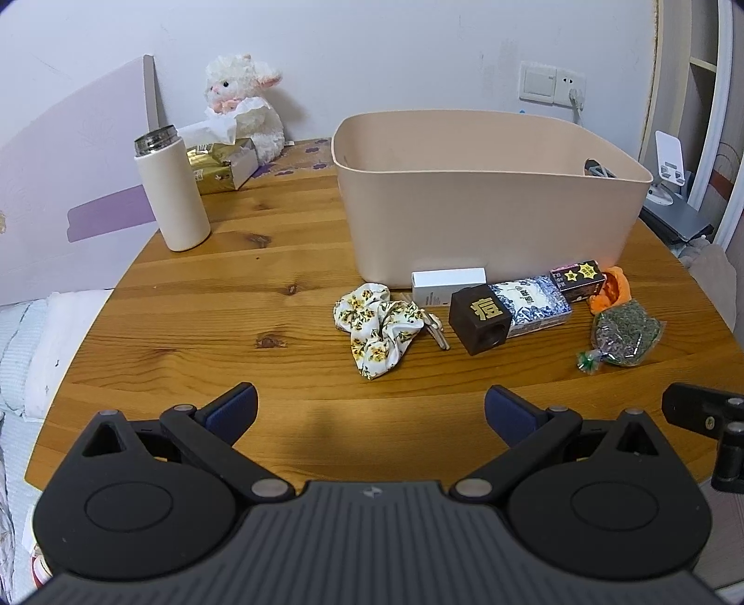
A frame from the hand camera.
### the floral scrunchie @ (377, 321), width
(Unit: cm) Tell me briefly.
The physical width of the floral scrunchie @ (377, 321) comes out to 5.4 cm.

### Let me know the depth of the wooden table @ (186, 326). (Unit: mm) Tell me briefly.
The depth of the wooden table @ (186, 326) is 292 mm.

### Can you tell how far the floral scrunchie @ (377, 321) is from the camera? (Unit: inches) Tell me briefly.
The range from the camera to the floral scrunchie @ (377, 321) is 9.8 in.

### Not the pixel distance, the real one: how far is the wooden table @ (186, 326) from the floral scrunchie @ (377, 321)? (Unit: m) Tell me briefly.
From the wooden table @ (186, 326) to the floral scrunchie @ (377, 321) it is 0.184 m.

